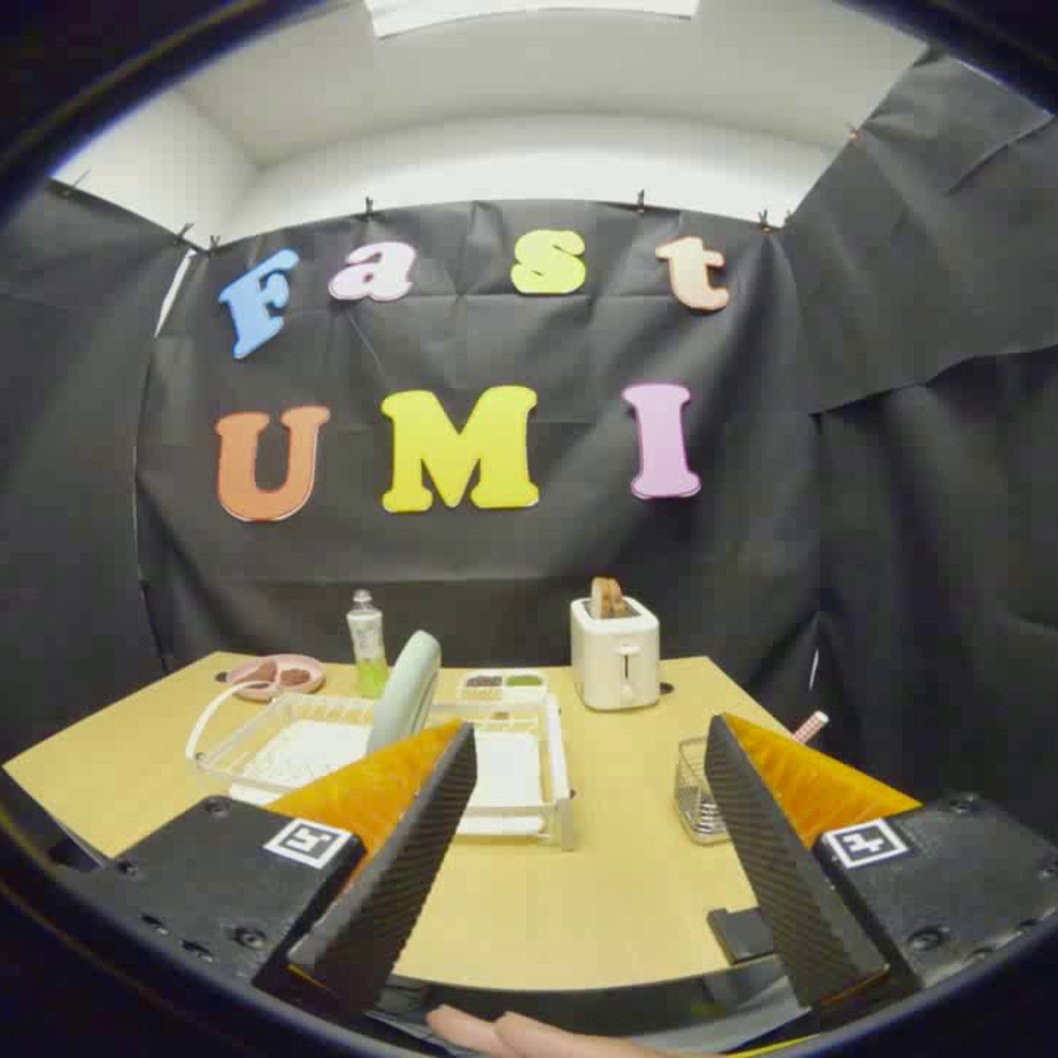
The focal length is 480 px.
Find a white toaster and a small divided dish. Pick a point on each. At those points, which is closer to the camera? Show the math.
White toaster: pixel (614, 654), depth ≈ 70.2 cm
Small divided dish: pixel (504, 681), depth ≈ 80.8 cm
Comparison: 70.2 < 80.8
Closer to the camera: white toaster
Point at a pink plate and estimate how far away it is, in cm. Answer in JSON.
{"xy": [276, 676], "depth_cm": 71.3}
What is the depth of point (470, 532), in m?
1.011
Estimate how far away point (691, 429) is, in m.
1.080
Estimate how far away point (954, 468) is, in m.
0.629
